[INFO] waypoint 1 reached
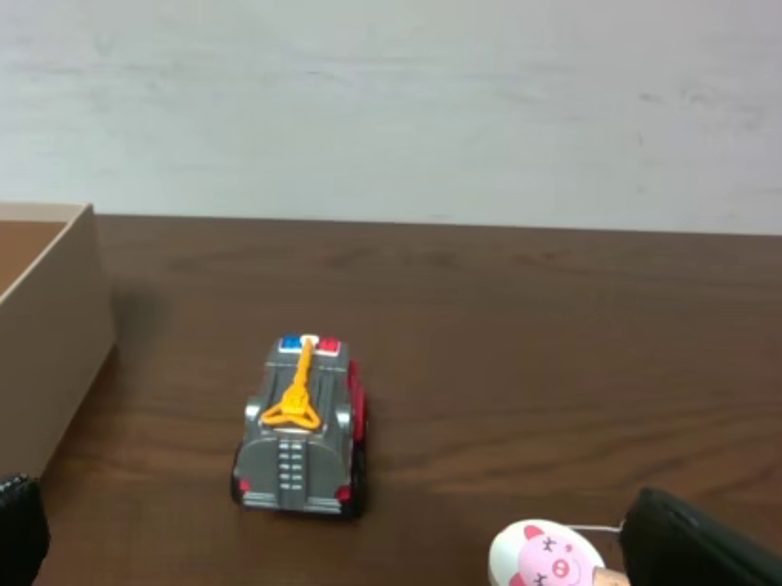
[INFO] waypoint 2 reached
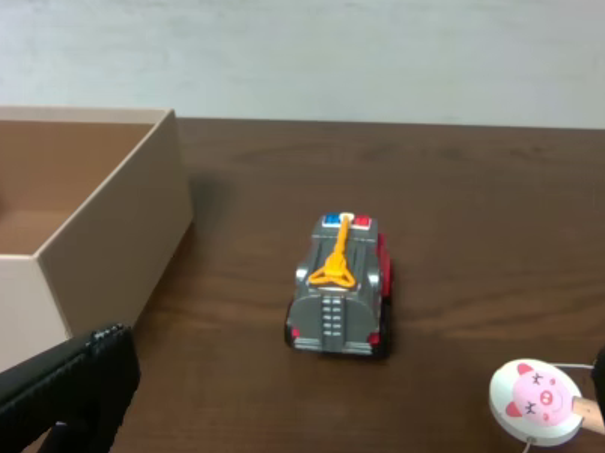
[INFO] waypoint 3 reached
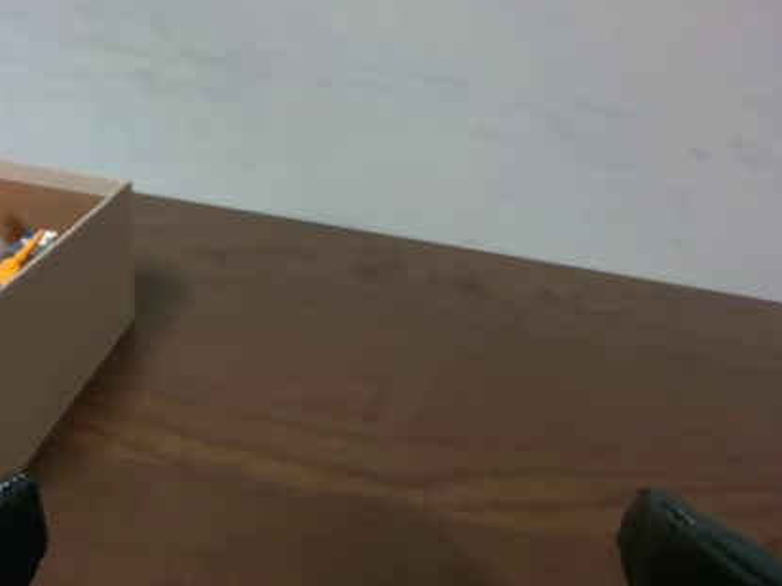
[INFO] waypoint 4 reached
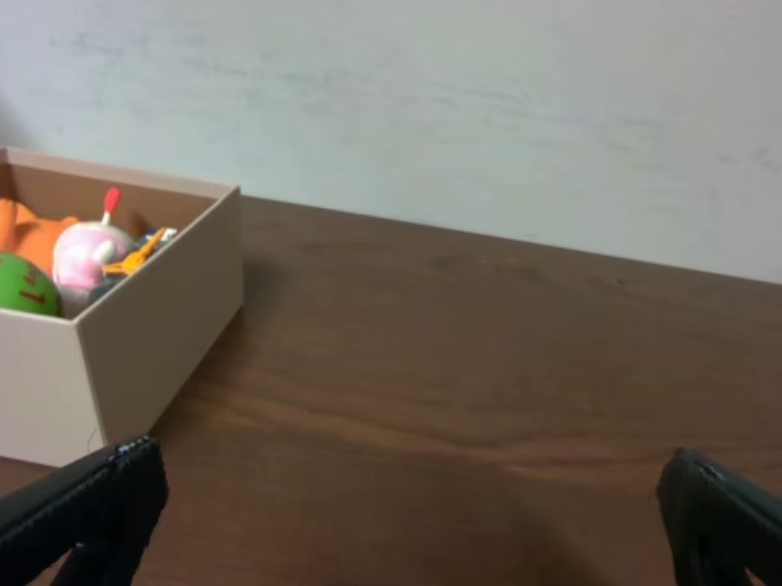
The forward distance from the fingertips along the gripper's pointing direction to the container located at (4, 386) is 13.9 cm.
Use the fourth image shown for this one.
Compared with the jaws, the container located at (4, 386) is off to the left.
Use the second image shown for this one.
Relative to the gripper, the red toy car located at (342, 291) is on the left.
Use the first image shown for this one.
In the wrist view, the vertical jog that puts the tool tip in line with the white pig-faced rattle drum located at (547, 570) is 14.1 cm down.
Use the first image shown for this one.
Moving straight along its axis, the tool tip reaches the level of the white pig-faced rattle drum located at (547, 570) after 12.0 cm.
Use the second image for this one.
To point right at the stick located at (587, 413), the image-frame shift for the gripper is down.
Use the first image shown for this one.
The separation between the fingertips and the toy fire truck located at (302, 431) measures 18.3 cm.
